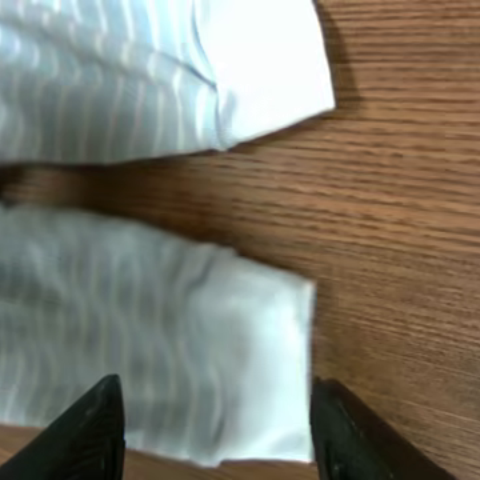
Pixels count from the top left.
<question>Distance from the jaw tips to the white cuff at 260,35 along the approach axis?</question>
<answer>about 7.5 cm</answer>
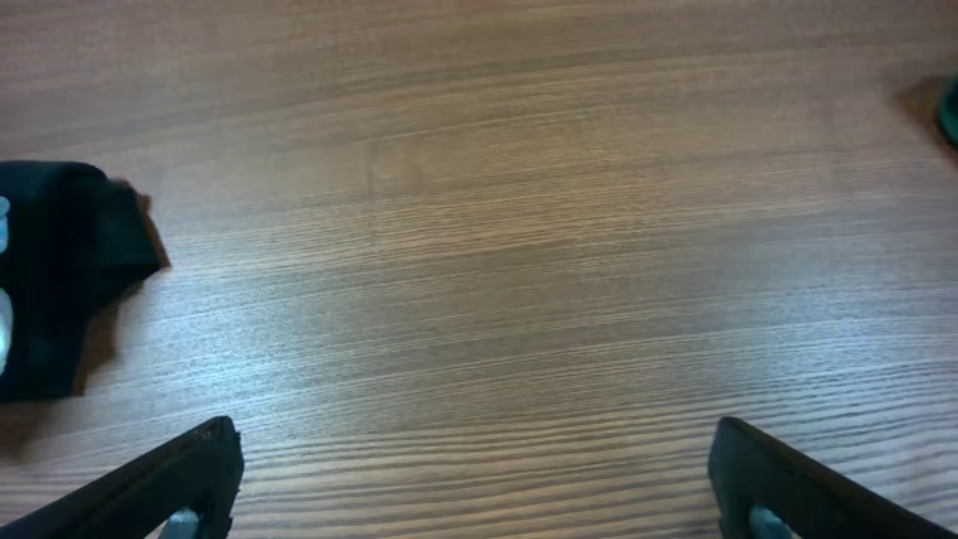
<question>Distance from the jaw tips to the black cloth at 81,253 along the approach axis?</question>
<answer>about 22.5 cm</answer>
